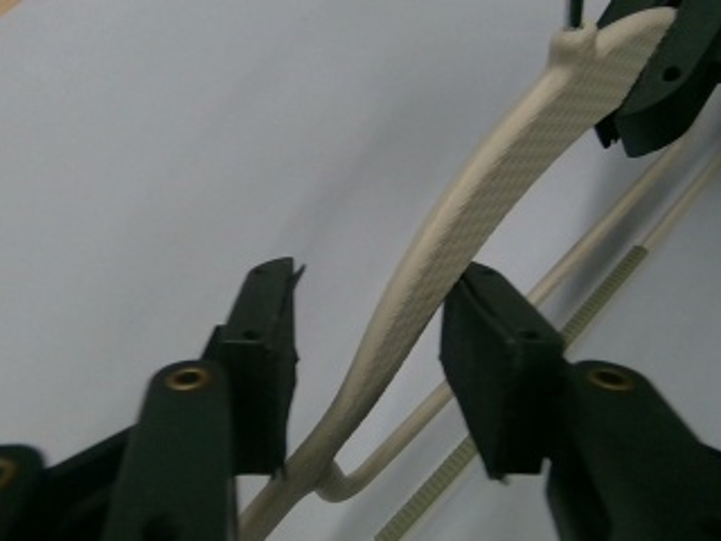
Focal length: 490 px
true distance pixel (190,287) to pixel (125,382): 5.0 cm.
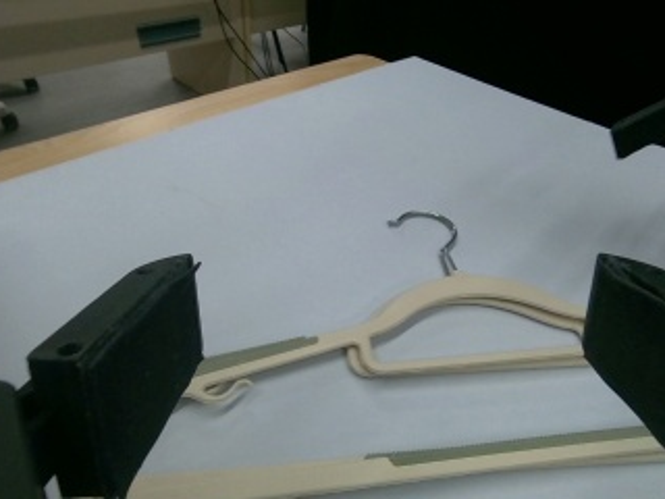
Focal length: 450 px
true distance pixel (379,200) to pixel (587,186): 20.6 cm.
